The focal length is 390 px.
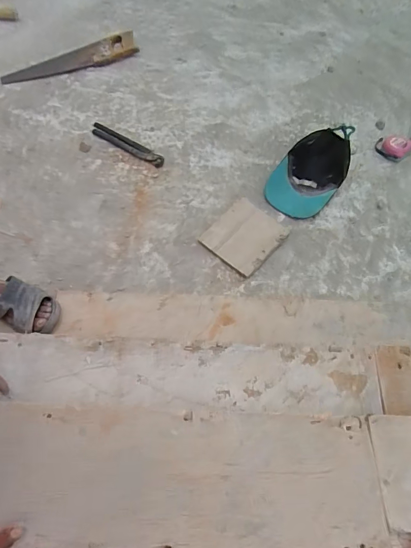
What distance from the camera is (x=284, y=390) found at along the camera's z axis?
622 millimetres

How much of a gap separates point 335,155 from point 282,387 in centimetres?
78.8

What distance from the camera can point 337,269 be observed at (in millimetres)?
1033

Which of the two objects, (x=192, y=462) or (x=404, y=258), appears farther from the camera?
(x=404, y=258)

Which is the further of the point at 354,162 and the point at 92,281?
the point at 354,162

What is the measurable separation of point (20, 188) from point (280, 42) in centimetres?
117.5

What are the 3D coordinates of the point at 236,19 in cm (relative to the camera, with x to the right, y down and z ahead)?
(13.2, -107.5, 166.7)

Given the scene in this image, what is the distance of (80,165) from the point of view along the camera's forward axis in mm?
1215

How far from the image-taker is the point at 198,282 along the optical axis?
1.009 metres

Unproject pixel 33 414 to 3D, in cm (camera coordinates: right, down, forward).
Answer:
(-23.5, 19.3, 54.0)

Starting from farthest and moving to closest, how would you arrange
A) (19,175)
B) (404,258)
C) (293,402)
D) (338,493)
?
(19,175)
(404,258)
(293,402)
(338,493)

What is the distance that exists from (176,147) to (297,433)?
95.9 cm

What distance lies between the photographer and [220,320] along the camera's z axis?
3.027 feet

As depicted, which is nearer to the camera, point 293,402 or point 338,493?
point 338,493

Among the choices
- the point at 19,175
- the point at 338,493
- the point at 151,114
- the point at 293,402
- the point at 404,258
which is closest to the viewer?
the point at 338,493

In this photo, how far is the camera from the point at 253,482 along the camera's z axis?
1.661ft

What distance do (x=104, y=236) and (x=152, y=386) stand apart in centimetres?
55.4

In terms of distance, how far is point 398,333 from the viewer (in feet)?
2.955

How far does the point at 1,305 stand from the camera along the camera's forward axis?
0.891m

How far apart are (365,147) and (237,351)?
962 mm

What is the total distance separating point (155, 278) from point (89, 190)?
369 millimetres

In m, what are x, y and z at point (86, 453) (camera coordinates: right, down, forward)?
(-0.155, 0.235, 0.517)

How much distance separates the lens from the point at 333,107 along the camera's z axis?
1.368 meters
